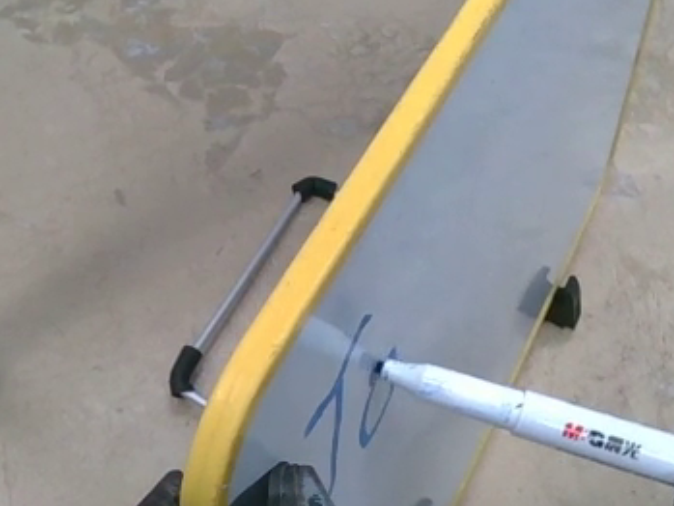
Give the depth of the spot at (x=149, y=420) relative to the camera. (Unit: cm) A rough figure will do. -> The camera is 40 cm from the spot at (x=149, y=420).
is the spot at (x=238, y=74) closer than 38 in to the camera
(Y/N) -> Y.
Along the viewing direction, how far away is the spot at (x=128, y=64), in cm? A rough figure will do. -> Roughly 50 cm.
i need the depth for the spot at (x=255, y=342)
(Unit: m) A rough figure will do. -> It's roughly 0.13 m from the lens.
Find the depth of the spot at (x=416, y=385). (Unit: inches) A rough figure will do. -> 7 in.
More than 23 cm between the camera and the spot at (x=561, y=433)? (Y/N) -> N.
